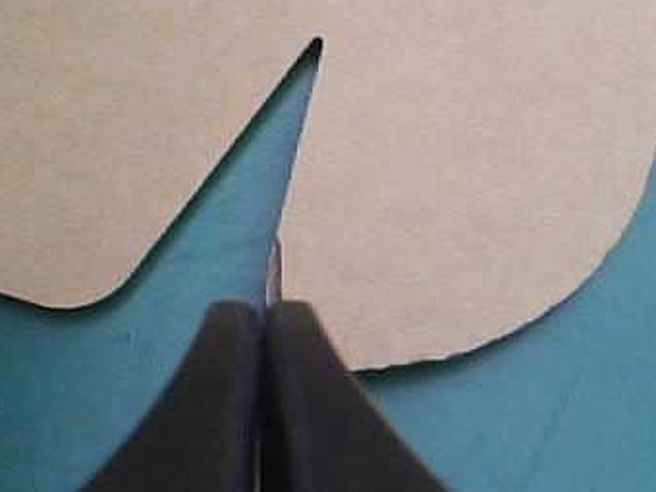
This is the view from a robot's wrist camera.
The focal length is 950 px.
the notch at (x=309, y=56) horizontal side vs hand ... Right.
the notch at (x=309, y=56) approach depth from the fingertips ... 16 centimeters.
